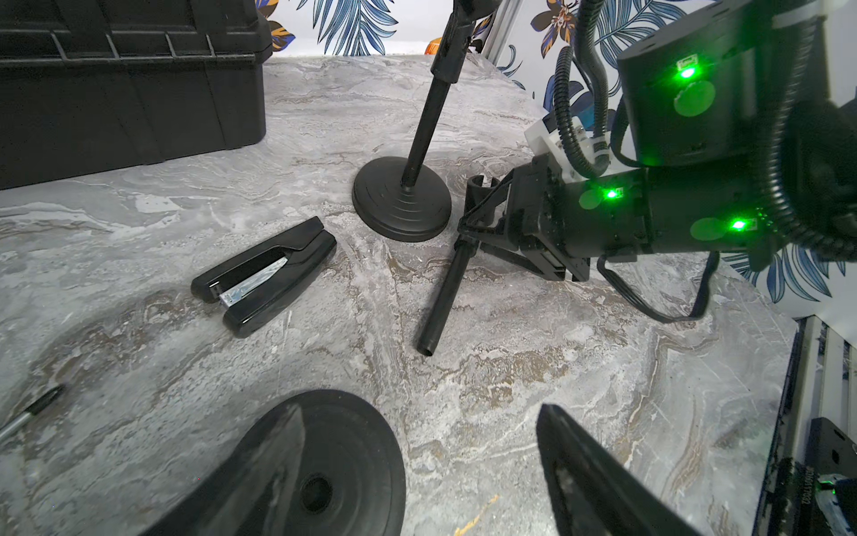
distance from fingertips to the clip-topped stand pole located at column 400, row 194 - 10.2 in
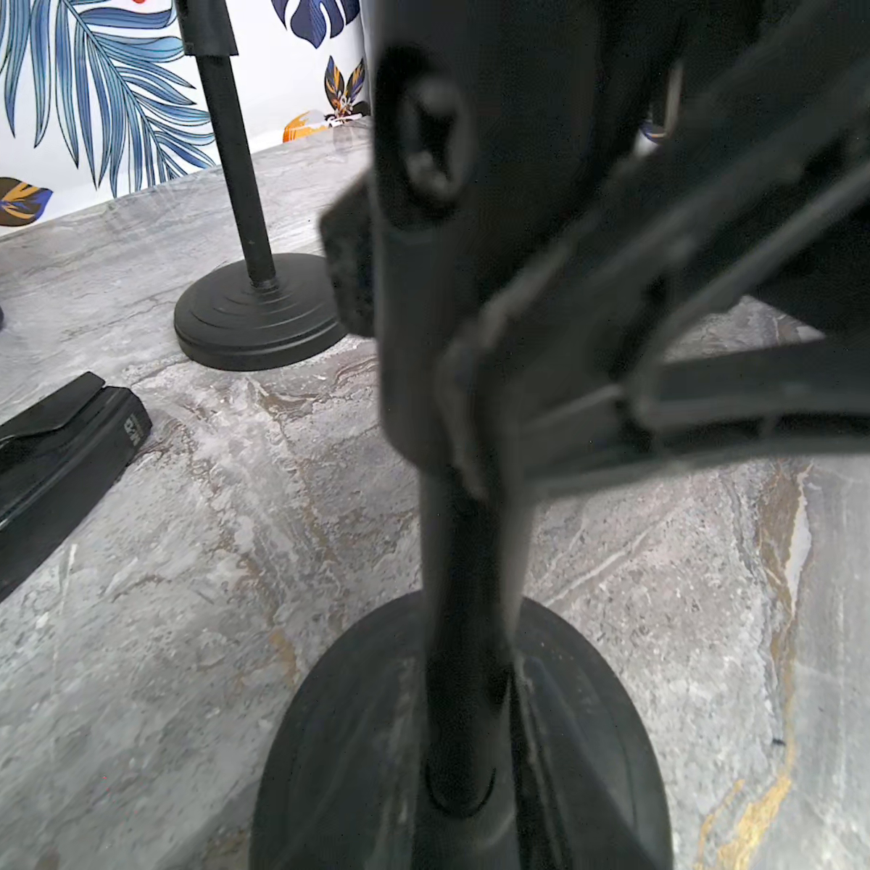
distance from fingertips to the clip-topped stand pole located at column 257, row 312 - 10.2 in
